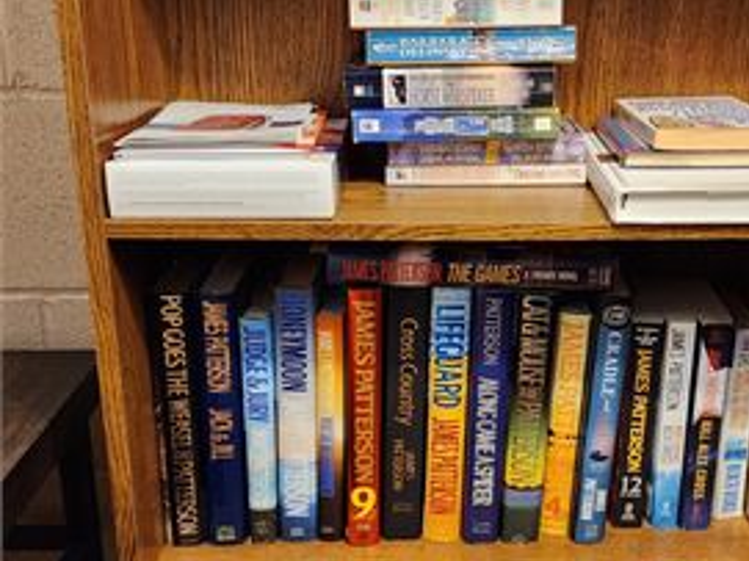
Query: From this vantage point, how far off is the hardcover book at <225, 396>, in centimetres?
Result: 146.2
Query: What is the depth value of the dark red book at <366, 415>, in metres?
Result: 1.475
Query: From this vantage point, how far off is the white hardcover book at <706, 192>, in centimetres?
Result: 132.7
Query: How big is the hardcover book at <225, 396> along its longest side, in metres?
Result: 0.250
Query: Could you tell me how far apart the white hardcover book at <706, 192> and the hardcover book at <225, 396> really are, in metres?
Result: 0.452
